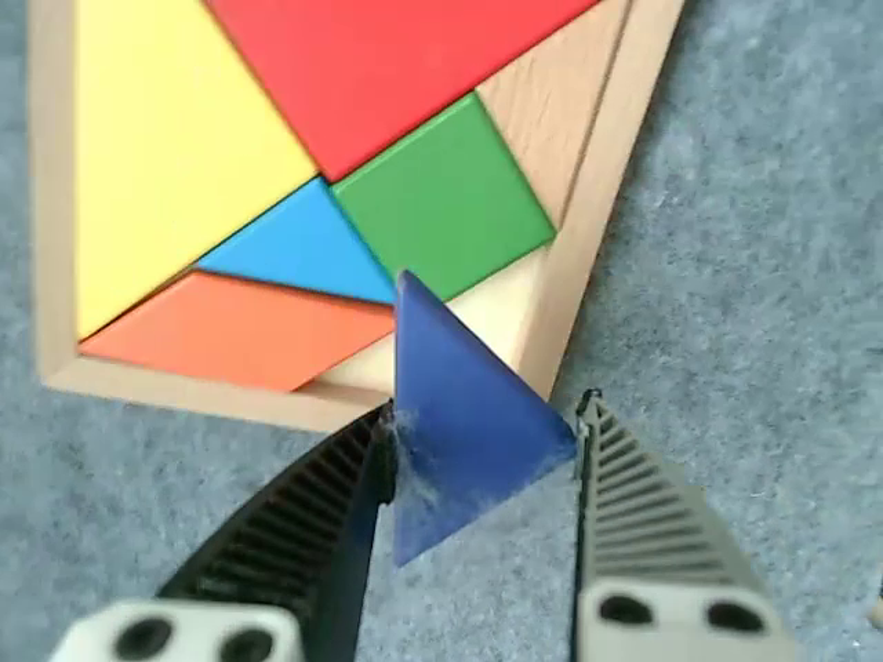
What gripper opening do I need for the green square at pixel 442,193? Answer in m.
0.04 metres

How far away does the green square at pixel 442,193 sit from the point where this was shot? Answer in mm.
132 millimetres

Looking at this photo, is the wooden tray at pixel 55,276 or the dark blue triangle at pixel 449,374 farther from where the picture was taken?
The wooden tray

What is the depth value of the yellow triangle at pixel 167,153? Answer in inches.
5 inches

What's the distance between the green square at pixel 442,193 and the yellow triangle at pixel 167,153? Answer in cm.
6 centimetres

